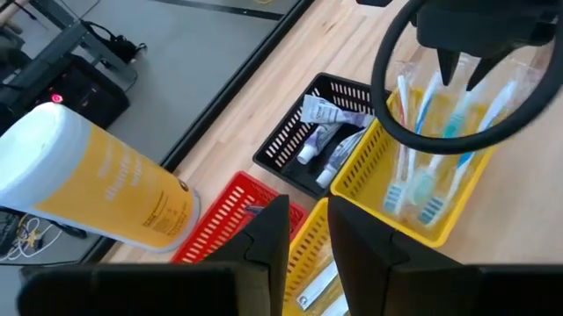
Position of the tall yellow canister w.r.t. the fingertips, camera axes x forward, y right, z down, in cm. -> (17.2, -19.6, 0.0)
